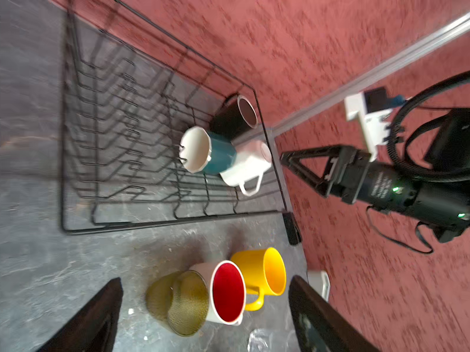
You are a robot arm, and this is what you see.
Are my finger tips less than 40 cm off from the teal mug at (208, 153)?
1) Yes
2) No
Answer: 1
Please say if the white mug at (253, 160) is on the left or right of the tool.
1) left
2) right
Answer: 2
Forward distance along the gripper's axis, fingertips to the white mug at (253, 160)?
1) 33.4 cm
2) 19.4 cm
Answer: 1
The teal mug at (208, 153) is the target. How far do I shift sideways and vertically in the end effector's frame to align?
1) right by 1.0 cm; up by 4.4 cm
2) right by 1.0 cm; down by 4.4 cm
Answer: 2
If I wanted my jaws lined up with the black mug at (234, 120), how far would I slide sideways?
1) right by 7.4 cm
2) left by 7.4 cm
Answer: 1
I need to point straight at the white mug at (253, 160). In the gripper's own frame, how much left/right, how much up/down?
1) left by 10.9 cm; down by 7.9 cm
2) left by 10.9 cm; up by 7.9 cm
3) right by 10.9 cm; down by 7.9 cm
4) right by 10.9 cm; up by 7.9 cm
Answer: 3
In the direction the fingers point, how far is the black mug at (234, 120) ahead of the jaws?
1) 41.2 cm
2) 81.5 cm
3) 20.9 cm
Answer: 1
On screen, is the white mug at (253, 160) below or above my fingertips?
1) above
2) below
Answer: 1
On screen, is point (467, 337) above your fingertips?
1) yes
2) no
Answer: 2
